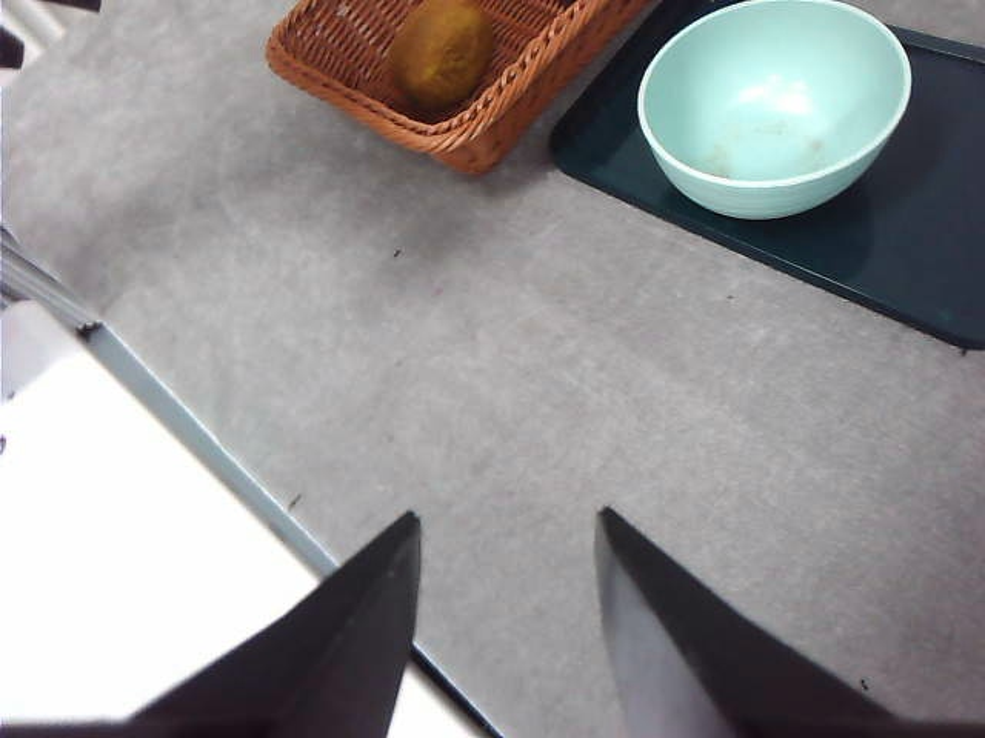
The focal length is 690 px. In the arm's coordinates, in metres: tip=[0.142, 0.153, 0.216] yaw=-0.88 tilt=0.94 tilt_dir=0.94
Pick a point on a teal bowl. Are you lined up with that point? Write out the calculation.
Teal bowl: at (774, 99)
Where the gripper would land if lowered straight down: (657, 669)
Error right in the picture ≈ 0.096 m
Error up in the picture ≈ 0.280 m
Picture right, in the arm's axes = (cos(yaw), sin(yaw)) = (cos(-0.88), sin(-0.88)) = (0.637, -0.771)
Picture up, in the arm's axes = (-sin(yaw), cos(yaw)) = (0.771, 0.637)
Move = error right × picture right + error up × picture up = 0.096 × (0.637, -0.771) + 0.280 × (0.771, 0.637) = (0.277, 0.104) m
Goal = tip + move = (0.142, 0.153) + (0.277, 0.104) = (0.419, 0.257) m
Distance to move = √(0.277² + 0.104²) = 0.296 m
Lined up (within 0.02 m)? 0.296 ≥ 0.02, so no
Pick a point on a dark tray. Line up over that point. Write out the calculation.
Dark tray: at (898, 245)
Where the gripper would land if lowered straight down: (657, 669)
Error right in the picture ≈ 0.134 m
Error up in the picture ≈ 0.182 m
Picture right, in the arm's axes = (cos(yaw), sin(yaw)) = (cos(-0.88), sin(-0.88)) = (0.637, -0.771)
Picture up, in the arm's axes = (-sin(yaw), cos(yaw)) = (0.771, 0.637)
Move = error right × picture right + error up × picture up = 0.134 × (0.637, -0.771) + 0.182 × (0.771, 0.637) = (0.226, 0.013) m
Goal = tip + move = (0.142, 0.153) + (0.226, 0.013) = (0.368, 0.166) m
Distance to move = √(0.226² + 0.013²) = 0.226 m
Already lined up (within 0.02 m)? 0.226 ≥ 0.02, so no
